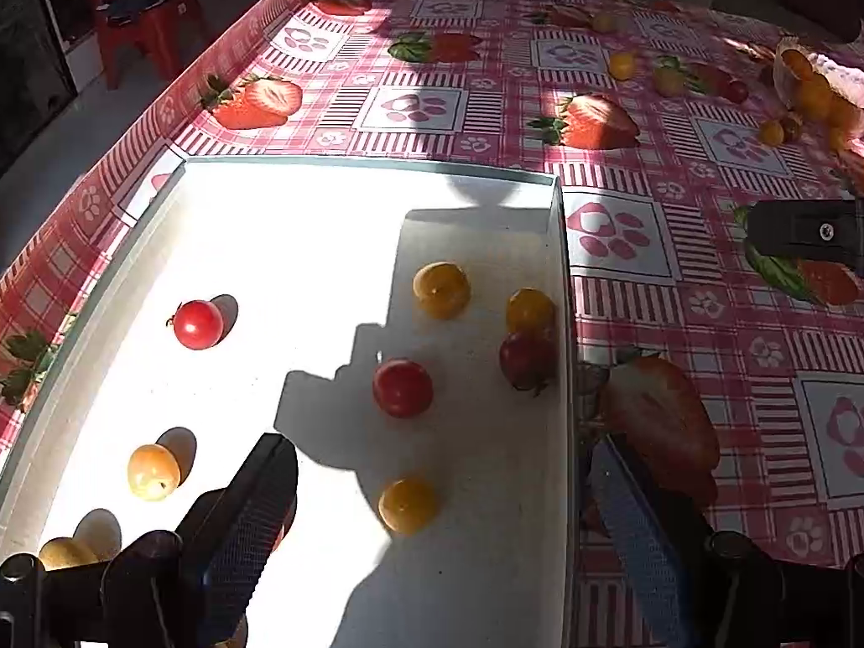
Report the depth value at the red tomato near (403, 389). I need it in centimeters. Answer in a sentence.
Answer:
It's about 18.7 cm away.
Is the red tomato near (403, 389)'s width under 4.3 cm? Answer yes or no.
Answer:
yes
